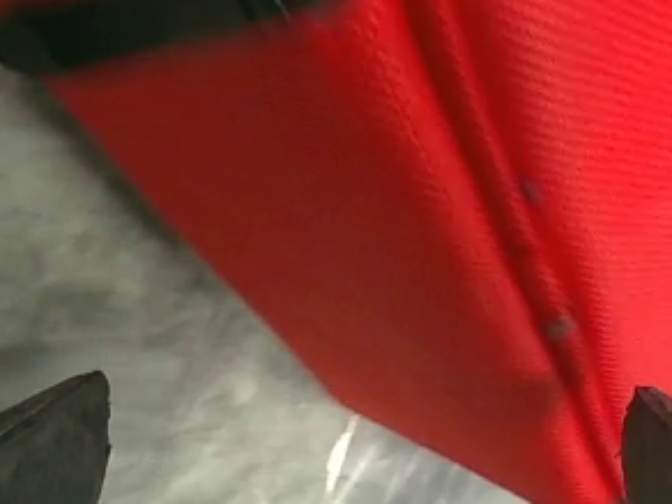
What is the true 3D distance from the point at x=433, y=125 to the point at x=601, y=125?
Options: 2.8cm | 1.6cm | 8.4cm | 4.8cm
2.8cm
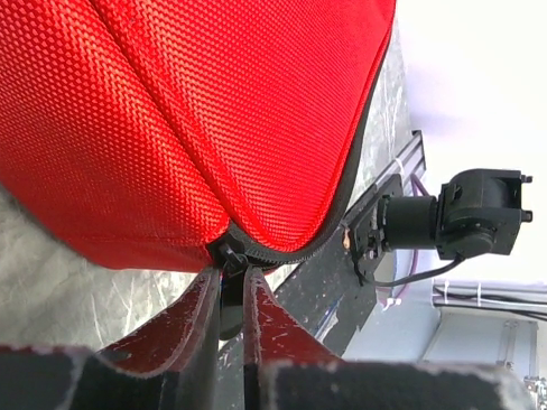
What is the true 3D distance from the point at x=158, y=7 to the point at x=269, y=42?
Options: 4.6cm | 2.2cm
4.6cm
